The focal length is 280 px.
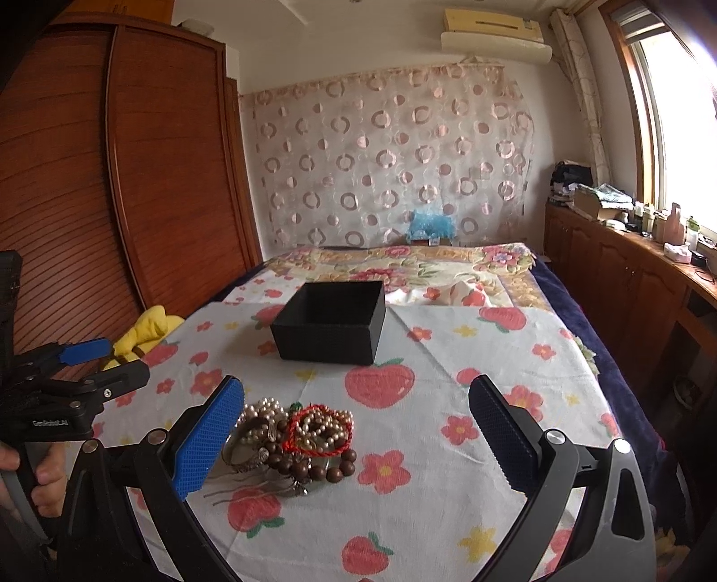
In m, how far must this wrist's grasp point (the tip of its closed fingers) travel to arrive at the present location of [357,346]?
0.188

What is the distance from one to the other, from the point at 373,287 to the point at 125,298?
89.6 centimetres

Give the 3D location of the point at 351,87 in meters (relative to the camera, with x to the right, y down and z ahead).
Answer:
(-0.047, -1.652, 1.650)

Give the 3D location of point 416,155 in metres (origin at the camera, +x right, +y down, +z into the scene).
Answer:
(0.444, -1.106, 1.840)

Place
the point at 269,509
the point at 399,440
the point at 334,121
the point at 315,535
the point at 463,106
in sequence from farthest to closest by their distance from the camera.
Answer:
the point at 334,121 > the point at 463,106 > the point at 399,440 > the point at 269,509 > the point at 315,535

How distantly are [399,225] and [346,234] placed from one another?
439 millimetres

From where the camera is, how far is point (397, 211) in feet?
6.855

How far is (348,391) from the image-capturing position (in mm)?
293

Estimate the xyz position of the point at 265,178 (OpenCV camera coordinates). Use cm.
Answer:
(-79.2, -106.3, 212.6)

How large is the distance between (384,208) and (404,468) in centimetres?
209.0

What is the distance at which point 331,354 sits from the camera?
0.330 meters

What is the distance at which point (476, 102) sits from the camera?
1.508 metres

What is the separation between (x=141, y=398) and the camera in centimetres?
28.7

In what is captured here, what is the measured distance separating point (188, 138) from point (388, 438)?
1323 mm

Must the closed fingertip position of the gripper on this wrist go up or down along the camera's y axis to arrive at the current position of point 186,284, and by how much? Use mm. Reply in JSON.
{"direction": "up", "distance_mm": 109}

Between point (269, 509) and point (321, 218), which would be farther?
point (321, 218)

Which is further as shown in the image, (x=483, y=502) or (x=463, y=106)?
(x=463, y=106)

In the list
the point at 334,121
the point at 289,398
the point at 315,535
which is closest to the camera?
the point at 315,535

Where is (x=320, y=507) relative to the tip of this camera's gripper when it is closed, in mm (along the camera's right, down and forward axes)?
(-31, 127, 44)

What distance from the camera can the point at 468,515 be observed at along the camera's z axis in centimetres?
14.9

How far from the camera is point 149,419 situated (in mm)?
253

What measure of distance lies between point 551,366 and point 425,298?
74.9 cm

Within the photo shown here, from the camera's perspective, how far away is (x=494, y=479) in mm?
172

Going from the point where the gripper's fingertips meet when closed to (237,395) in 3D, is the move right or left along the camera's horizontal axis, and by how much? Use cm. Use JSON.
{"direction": "left", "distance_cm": 5.1}

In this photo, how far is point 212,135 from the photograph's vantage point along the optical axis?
3.390ft

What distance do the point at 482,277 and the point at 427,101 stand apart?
1.461 meters

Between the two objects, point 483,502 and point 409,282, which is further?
point 409,282
